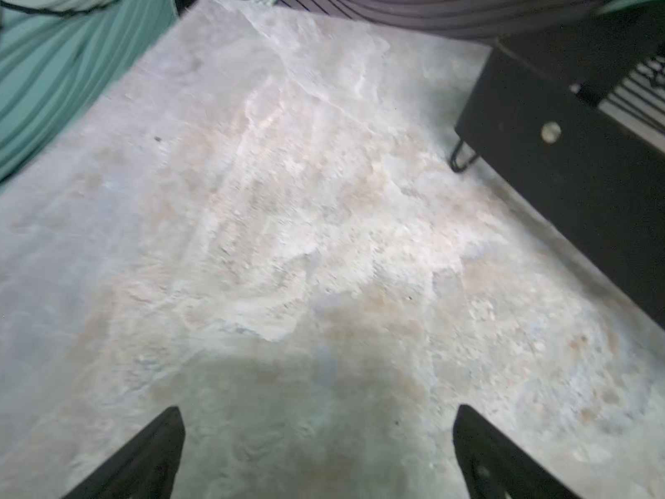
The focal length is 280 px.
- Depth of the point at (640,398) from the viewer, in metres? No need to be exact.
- approx. 0.14 metres
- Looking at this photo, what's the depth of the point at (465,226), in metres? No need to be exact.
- approx. 0.19 metres
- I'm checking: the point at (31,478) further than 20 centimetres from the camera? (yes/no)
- no
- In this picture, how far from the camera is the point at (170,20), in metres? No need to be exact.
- approx. 0.34 metres
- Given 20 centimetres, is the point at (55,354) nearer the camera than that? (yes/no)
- yes
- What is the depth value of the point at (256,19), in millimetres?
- approx. 309 millimetres
